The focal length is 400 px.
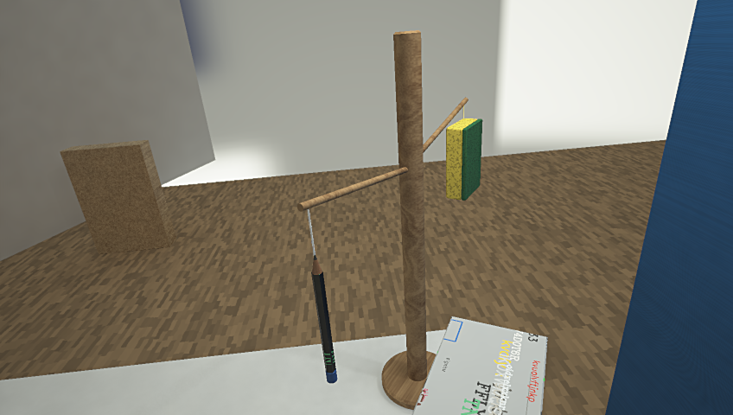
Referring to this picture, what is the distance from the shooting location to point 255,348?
6.566ft

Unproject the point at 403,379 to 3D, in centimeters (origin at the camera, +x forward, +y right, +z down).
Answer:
(55.1, 5.0, 23.7)

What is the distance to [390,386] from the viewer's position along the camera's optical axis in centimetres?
54.2

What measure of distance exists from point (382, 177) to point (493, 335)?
0.188 meters

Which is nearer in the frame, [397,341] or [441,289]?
[397,341]

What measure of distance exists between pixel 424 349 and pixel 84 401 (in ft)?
1.612

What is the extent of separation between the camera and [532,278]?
238.2 cm

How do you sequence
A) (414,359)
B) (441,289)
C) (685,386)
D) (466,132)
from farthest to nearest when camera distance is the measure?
(441,289), (685,386), (414,359), (466,132)

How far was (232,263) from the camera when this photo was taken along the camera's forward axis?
2.814 meters

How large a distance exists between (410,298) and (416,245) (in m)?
0.076

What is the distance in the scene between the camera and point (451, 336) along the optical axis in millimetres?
250

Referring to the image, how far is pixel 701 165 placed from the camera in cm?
52.1

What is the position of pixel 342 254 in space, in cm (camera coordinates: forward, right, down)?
(281.5, -16.7, 33.1)

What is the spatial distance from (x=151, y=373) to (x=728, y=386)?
2.625ft

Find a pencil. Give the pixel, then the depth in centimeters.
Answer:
(323,321), 34.4 centimeters

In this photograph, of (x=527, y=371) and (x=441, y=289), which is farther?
(x=441, y=289)

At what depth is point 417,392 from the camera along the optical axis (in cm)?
52.9

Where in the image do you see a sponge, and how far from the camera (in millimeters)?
[463,158], 507 millimeters

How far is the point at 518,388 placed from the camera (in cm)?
21.1
